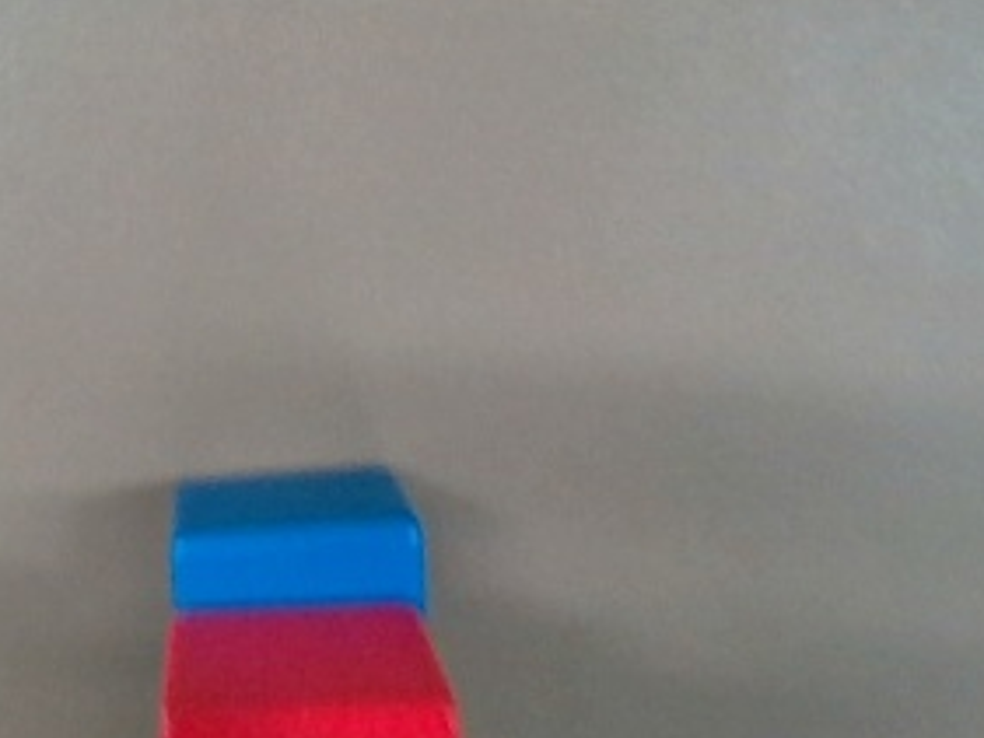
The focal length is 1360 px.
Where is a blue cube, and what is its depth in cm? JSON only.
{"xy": [309, 536], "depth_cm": 26.4}
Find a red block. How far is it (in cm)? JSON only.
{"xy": [309, 715], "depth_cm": 21.5}
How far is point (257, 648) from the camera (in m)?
0.243
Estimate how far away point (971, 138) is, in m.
0.310
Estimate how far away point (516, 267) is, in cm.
30.6
